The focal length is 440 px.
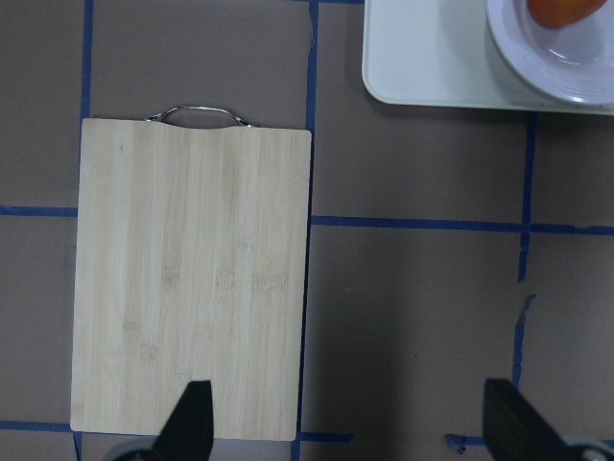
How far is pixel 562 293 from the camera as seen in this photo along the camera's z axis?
1.589 feet

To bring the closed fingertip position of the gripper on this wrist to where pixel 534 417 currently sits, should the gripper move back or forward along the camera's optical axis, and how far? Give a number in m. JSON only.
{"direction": "back", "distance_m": 0.040}

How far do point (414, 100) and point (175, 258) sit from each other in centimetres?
30.3

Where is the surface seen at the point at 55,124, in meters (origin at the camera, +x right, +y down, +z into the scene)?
(-0.272, -0.112, 0.470)

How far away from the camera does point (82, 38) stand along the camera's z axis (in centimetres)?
46.8

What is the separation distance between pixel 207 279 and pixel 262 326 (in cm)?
7.6

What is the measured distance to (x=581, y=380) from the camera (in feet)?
1.607

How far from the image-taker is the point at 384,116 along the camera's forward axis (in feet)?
1.566

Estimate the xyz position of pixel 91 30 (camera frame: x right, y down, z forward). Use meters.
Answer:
(-0.232, -0.211, 0.468)

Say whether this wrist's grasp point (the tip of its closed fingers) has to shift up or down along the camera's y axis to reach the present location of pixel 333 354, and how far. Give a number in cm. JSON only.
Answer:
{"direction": "down", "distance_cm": 7.8}

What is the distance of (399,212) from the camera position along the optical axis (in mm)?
481

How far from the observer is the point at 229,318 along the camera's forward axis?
47.0 cm

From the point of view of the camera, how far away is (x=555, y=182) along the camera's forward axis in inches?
18.90

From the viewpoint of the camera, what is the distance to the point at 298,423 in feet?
1.594

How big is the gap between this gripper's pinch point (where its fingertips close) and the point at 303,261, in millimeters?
314

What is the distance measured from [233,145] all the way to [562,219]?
36.2cm

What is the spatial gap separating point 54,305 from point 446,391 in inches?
17.19

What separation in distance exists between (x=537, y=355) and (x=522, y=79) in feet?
0.974

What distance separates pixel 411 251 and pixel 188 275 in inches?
9.40

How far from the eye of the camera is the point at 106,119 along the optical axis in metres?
0.461

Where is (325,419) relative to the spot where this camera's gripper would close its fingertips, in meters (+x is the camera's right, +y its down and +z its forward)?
(0.004, 0.150, 0.327)

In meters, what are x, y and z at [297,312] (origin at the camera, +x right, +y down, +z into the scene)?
(-0.014, 0.089, 0.475)
